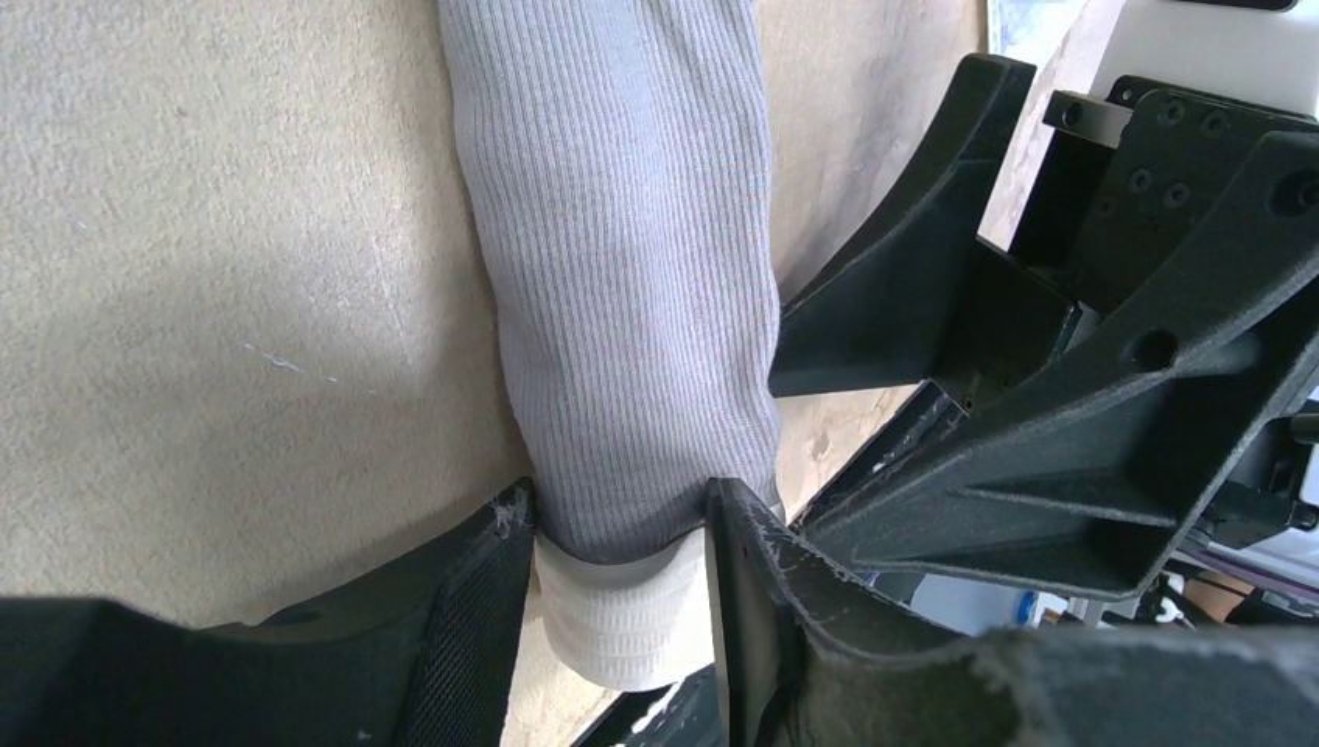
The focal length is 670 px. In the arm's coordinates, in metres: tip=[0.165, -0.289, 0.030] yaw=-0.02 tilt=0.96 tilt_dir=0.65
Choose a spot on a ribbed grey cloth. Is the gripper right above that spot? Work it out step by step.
Ribbed grey cloth: at (612, 125)
Going straight down, the gripper lands at: (634, 493)
Gap right in the picture ≈ -0.005 m
Gap up in the picture ≈ 0.076 m
Picture right, in the arm's axes = (cos(yaw), sin(yaw)) = (cos(-0.02), sin(-0.02)) = (1.000, -0.020)
Picture up, in the arm's axes = (-sin(yaw), cos(yaw)) = (0.020, 1.000)
Move = gap right * picture right + gap up * picture up = -0.005 * (1.000, -0.020) + 0.076 * (0.020, 1.000) = (-0.003, 0.076) m
New position = tip + move = (0.165, -0.289) + (-0.003, 0.076) = (0.162, -0.213) m
Length of the move = sqrt((-0.003)^2 + 0.076^2) = 0.076 m
Lined up (within 0.02 m)? 0.076 >= 0.02, so no
